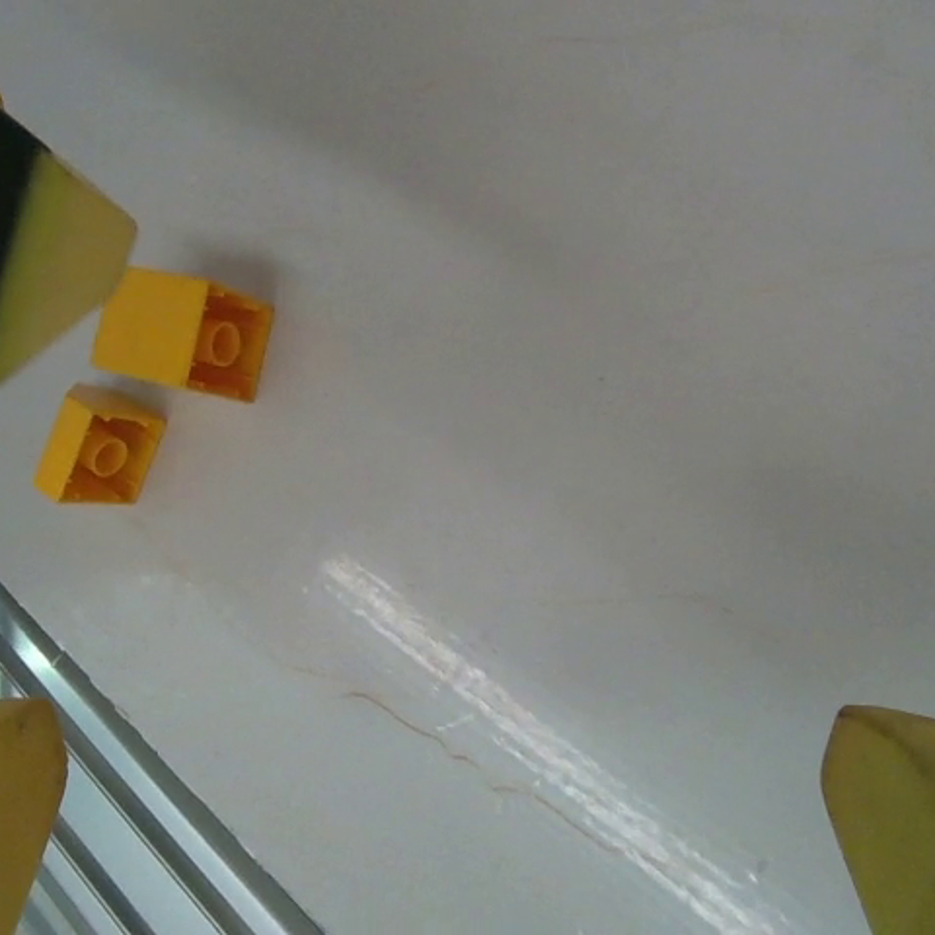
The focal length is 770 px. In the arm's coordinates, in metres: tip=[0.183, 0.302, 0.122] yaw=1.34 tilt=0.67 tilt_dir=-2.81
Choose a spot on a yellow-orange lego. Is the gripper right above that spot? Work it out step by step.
Yellow-orange lego: pixel (189, 332)
Going straight down, the gripper lands at: (609, 636)
Offset right in the picture: about -0.109 m
Offset up in the picture: about 0.081 m
Picture right, in the arm's axes = (cos(yaw), sin(yaw)) = (cos(1.34), sin(1.34)) = (0.229, 0.973)
Picture up, in the arm's axes = (-sin(yaw), cos(yaw)) = (-0.973, 0.229)
Move = offset right * picture right + offset up * picture up = -0.109 * (0.229, 0.973) + 0.081 * (-0.973, 0.229) = (-0.104, -0.088) m
Goal = tip + move = (0.183, 0.302) + (-0.104, -0.088) = (0.079, 0.214) m
Length of the move = sqrt((-0.104)^2 + (-0.088)^2) = 0.136 m
Lined up (within 0.02 m)? 0.136 >= 0.02, so no
